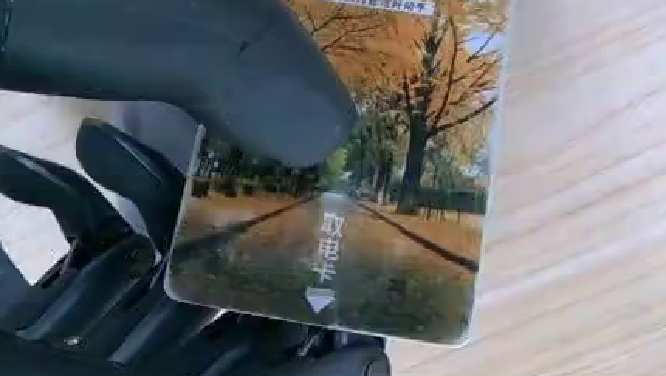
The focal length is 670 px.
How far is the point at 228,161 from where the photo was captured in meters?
0.13

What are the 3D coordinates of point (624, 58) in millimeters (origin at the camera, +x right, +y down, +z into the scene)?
(75, -33, 173)

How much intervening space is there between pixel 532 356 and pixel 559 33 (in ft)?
0.33

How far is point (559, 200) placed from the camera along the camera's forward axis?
0.19 meters

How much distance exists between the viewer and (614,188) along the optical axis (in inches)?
7.34

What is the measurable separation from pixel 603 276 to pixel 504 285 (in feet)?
0.10

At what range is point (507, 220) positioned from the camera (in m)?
0.19

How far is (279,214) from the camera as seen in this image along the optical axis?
4.88 inches

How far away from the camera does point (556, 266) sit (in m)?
0.20

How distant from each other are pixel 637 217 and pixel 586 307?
0.03 metres

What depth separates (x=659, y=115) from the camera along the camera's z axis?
17.8 centimetres

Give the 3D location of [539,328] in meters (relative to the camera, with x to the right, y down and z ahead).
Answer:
(0.064, 0.044, 0.205)

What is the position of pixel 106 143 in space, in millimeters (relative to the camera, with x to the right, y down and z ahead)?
(-51, -10, 150)

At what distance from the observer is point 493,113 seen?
12.7cm

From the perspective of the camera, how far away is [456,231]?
0.403 ft

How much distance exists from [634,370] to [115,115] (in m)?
0.18

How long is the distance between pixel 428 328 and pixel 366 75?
4.9 cm

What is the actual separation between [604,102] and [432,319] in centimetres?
9.1
